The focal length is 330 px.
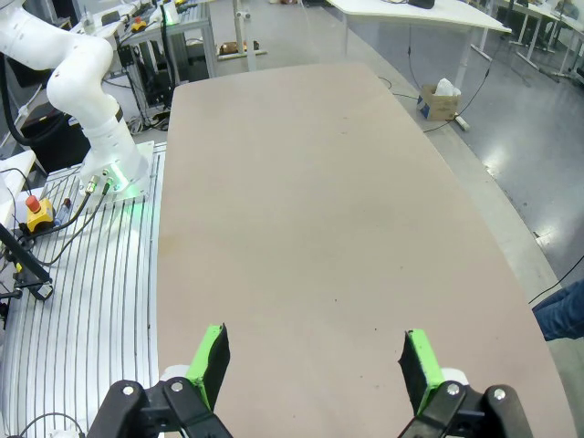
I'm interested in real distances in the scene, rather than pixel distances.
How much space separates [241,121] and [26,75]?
115.68 inches

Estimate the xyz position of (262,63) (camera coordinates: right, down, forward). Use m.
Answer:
(-0.281, -1.707, 3.049)

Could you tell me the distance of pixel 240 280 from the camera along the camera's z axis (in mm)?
510

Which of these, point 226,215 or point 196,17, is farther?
point 196,17

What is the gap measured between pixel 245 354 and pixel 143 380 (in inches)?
10.76

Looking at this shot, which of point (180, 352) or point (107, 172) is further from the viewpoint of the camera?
point (107, 172)

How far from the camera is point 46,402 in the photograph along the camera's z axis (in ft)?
1.63

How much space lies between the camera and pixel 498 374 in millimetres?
385

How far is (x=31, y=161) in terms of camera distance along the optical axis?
2.714ft

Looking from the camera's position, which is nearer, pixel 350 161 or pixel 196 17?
pixel 350 161

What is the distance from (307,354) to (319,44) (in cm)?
371.0

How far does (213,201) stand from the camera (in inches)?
24.12

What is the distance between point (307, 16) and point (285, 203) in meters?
4.61

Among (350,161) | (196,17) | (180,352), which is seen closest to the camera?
(180,352)

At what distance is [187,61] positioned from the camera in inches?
98.69

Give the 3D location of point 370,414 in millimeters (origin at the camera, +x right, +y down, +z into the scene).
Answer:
(108, 245, 377)

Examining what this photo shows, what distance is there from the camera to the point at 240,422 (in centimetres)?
38.0

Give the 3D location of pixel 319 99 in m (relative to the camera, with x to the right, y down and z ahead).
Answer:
(0.079, -0.341, 0.809)

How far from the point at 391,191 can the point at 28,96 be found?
15.875ft

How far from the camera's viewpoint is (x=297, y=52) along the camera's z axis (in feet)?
10.44

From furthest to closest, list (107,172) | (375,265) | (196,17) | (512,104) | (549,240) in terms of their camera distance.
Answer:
(512,104) > (196,17) > (549,240) > (107,172) > (375,265)

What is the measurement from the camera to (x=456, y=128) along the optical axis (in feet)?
7.37

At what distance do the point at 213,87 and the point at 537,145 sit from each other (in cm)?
265.6
